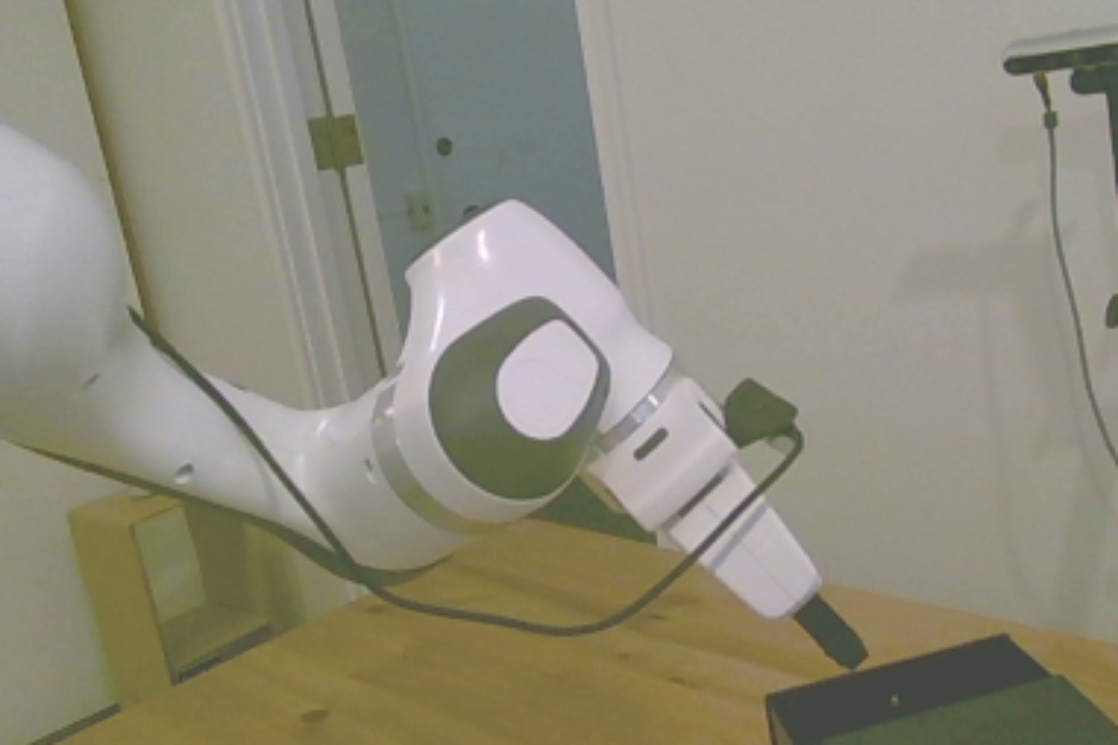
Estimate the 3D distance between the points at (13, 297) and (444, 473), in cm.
18.6
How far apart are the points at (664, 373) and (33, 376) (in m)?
0.303
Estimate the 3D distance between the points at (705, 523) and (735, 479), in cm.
2.7
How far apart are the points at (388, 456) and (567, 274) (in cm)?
13.4
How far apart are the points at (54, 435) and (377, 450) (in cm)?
13.4
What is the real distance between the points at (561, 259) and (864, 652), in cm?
29.7
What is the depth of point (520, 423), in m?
0.527
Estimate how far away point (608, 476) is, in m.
0.610
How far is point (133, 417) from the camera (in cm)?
51.1
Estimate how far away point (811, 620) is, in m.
0.671
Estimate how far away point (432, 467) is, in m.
0.523
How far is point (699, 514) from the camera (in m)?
0.580
